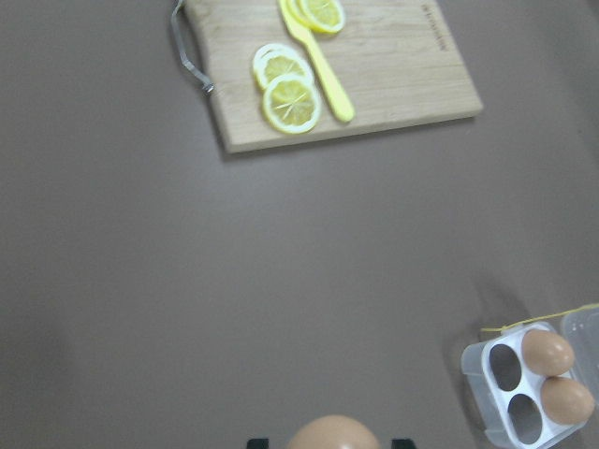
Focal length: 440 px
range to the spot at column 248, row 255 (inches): 15.3
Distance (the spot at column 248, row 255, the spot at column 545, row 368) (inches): 11.0
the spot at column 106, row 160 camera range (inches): 14.8
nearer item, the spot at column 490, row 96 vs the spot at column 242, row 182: spot at column 242, row 182
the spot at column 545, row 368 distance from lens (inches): 15.0
